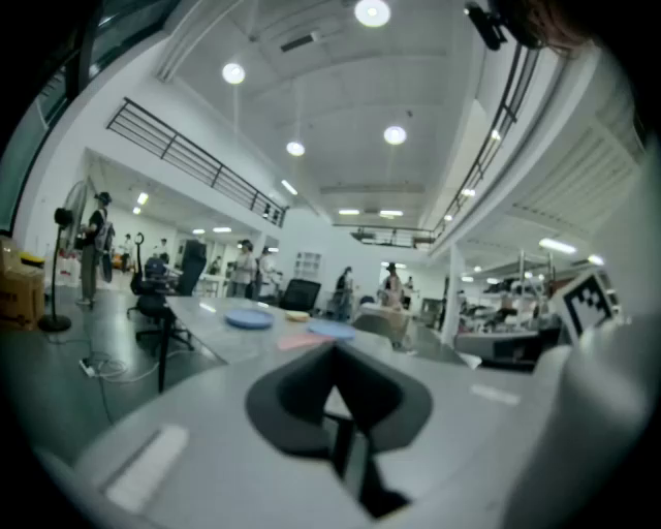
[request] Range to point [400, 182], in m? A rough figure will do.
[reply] 6.00m
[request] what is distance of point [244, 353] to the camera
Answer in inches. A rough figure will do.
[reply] 15in
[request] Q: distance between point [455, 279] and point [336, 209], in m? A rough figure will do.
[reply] 7.93m
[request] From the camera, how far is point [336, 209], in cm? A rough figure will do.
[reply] 937cm
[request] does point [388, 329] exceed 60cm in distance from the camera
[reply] Yes
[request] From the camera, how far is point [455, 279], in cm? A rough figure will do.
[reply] 288cm
